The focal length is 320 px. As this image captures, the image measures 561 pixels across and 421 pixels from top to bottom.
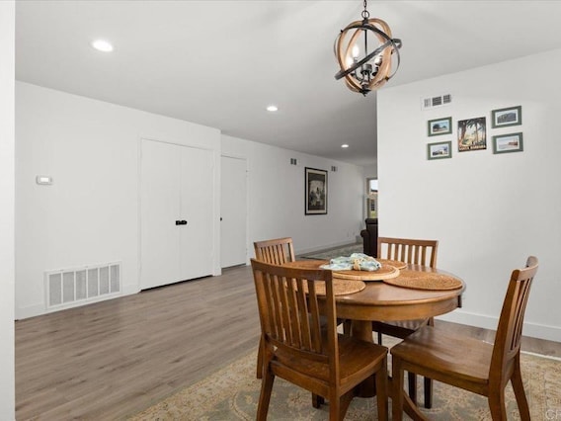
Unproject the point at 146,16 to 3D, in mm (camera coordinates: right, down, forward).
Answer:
(-948, -1374, 2239)

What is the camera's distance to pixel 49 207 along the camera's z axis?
11.7 feet

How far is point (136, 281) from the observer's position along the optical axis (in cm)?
434

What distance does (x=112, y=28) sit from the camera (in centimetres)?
237

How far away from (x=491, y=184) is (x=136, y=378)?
11.3ft

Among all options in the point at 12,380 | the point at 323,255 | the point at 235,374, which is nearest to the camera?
the point at 12,380

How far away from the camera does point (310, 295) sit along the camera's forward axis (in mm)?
1326

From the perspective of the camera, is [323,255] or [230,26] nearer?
[230,26]

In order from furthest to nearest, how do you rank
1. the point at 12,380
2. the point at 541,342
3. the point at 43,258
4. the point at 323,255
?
the point at 323,255 > the point at 43,258 > the point at 541,342 > the point at 12,380

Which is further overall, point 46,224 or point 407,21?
point 46,224

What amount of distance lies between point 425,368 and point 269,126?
14.6 feet

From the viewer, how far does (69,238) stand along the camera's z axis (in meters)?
3.72

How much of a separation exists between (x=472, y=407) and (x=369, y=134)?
4968 millimetres

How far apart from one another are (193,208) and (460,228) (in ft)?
12.2

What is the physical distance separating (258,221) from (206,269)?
5.66 feet

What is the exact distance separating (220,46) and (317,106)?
1906 millimetres

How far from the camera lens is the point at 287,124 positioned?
16.9 feet

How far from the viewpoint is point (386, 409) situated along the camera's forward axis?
5.00ft

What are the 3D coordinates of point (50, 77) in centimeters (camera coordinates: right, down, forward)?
(-236, -136, 324)

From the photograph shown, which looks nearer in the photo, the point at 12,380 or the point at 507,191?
the point at 12,380

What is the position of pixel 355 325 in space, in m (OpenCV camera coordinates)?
(0.45, 0.69, 1.90)

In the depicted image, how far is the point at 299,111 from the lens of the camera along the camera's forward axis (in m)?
4.48

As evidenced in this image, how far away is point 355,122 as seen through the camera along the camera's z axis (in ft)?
16.9
